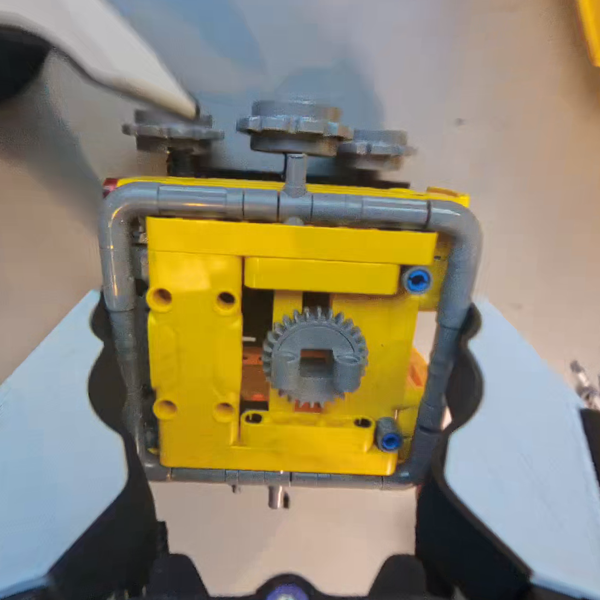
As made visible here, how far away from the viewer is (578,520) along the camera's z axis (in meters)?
0.06

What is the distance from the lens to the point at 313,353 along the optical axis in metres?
0.13

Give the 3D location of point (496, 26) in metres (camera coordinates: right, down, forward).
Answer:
(0.084, -0.115, 0.197)

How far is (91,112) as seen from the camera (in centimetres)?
19.9

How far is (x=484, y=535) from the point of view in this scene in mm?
62

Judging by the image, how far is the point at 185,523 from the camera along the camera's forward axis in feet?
0.89

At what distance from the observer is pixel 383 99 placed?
203 mm

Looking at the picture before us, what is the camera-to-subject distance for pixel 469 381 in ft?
0.32

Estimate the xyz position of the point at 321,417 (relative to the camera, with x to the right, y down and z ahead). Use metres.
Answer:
(0.006, 0.035, 0.128)

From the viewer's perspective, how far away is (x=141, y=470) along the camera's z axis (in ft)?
0.23

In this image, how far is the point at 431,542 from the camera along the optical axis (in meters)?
0.07
